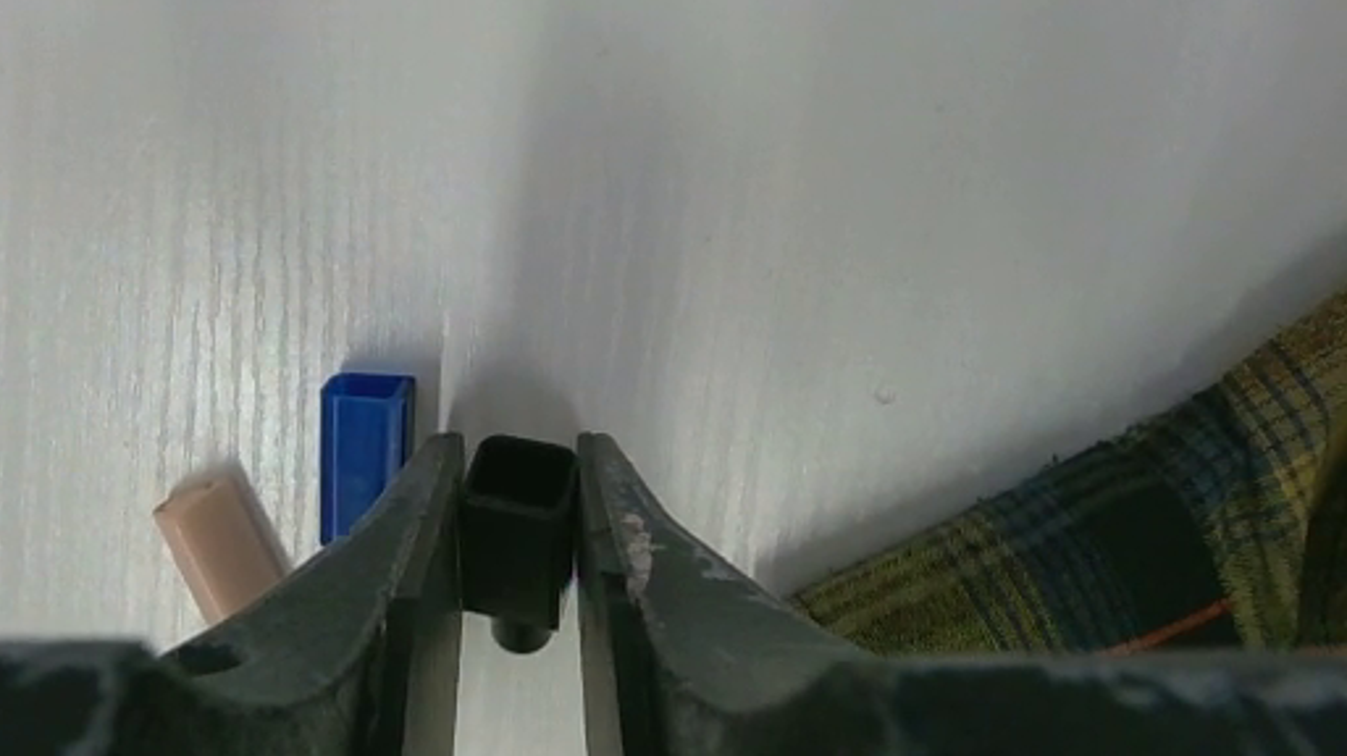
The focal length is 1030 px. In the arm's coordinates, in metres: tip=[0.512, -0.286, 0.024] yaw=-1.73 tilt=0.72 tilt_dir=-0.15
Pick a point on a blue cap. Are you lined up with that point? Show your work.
Blue cap: pixel (363, 410)
Where the gripper would land if lowered straight down: (516, 455)
Error right in the picture: about -0.021 m
Error up in the picture: about 0.009 m
Picture right, in the arm's axes = (cos(yaw), sin(yaw)) = (cos(-1.73), sin(-1.73)) = (-0.159, -0.987)
Picture up, in the arm's axes = (-sin(yaw), cos(yaw)) = (0.987, -0.159)
Move = error right * picture right + error up * picture up = -0.021 * (-0.159, -0.987) + 0.009 * (0.987, -0.159) = (0.012, 0.019) m
New position = tip + move = (0.512, -0.286) + (0.012, 0.019) = (0.524, -0.267) m
Length of the move = sqrt(0.012^2 + 0.019^2) = 0.022 m
Lined up (within 0.02 m)? 0.022 >= 0.02, so no
